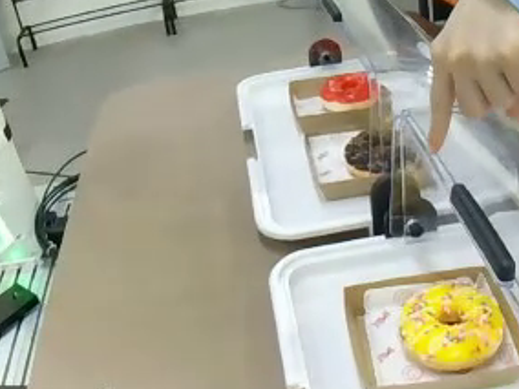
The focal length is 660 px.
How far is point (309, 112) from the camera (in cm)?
96.3
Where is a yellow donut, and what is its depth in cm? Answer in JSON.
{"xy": [448, 324], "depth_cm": 58.4}
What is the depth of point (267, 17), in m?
4.136
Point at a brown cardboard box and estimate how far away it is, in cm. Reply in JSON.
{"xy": [481, 378], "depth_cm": 52.5}
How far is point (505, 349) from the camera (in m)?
0.545
